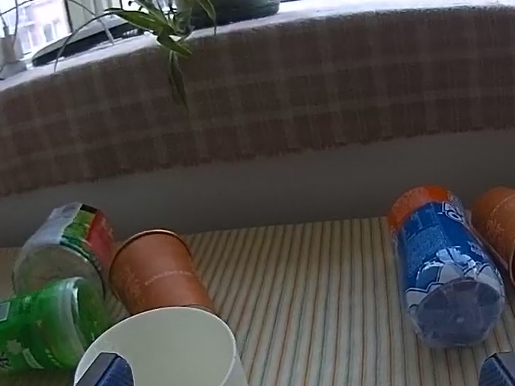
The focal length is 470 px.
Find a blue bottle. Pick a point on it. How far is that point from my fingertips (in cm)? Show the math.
Where the fingertips would meet: at (309, 358), depth ~ 12.9 cm
Blue bottle: at (441, 274), depth ~ 26.7 cm
Ahead = object depth - fingertip depth = 26.7 - 12.9 = 13.8 cm
Right of the fingertips ~ 7.8 cm
Down from the fingertips ~ -1.0 cm
Distance = sqrt(ahead**2 + right**2 + down**2) = sqrt(13.8**2 + 7.8**2 + (-1.0)**2) = 15.9 cm
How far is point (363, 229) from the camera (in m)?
0.44
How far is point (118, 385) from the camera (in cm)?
10.2
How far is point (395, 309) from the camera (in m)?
0.33
